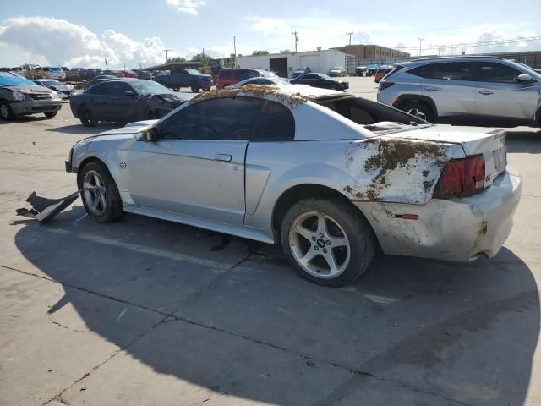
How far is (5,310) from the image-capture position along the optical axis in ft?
11.5

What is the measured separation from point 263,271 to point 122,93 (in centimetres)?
1147

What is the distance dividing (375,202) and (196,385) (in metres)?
1.72

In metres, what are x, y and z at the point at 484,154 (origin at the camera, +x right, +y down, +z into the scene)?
(1.55, -0.35, 3.23)

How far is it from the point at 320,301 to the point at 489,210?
138cm

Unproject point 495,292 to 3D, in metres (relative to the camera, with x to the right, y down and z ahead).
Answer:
(1.75, 0.69, 3.45)

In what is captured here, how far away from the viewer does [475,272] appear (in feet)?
12.4

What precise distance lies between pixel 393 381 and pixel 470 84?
8.49 m

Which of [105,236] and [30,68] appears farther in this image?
[30,68]

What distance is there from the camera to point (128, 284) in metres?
3.85

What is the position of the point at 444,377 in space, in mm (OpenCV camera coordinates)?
(990, 995, 2535)

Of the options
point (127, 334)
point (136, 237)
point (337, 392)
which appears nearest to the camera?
point (337, 392)

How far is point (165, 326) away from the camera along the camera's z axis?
3.19m

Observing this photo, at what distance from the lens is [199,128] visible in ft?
14.3

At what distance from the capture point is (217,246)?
4.60 meters

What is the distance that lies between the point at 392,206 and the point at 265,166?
1110mm

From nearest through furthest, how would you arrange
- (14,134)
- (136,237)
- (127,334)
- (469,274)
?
(127,334) < (469,274) < (136,237) < (14,134)

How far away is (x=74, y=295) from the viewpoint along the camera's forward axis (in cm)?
370

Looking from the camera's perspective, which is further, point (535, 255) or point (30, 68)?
point (30, 68)

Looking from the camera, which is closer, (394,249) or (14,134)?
(394,249)

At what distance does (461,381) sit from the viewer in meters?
2.49

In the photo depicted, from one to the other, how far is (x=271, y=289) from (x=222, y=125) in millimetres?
1604

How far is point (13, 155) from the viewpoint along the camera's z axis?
1034 cm
